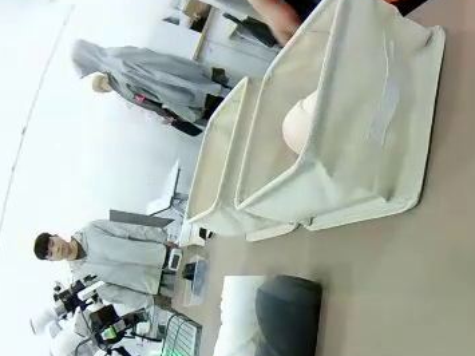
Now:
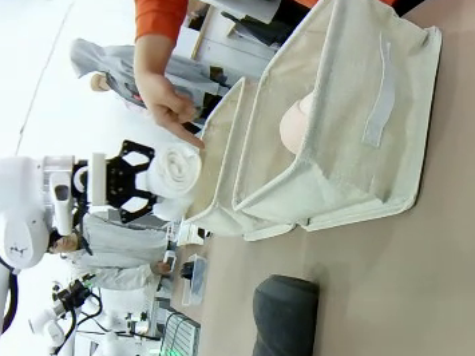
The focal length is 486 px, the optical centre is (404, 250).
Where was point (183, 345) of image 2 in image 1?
[185, 347]
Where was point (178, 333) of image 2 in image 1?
[180, 335]
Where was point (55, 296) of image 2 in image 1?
[56, 296]
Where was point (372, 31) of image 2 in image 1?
[376, 30]
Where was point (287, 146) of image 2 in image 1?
[290, 146]
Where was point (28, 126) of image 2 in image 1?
[30, 126]
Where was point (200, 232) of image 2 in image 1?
[201, 232]
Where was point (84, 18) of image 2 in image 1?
[86, 18]
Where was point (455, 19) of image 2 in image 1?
[459, 18]
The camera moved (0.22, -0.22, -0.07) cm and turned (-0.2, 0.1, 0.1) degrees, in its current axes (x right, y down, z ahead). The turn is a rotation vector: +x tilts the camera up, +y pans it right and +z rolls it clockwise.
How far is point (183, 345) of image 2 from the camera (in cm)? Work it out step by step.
Match in image 1: (185, 347)
Lens distortion: too large to triangulate
Depth ~ 221.9 cm
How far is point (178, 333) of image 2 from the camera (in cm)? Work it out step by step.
Match in image 1: (180, 335)
Lens distortion: too large to triangulate
Depth ~ 236.2 cm
